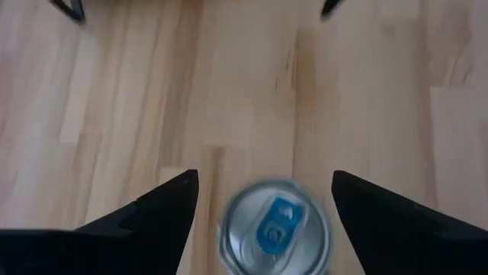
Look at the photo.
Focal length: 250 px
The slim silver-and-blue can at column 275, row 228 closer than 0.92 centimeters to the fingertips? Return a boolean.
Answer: False
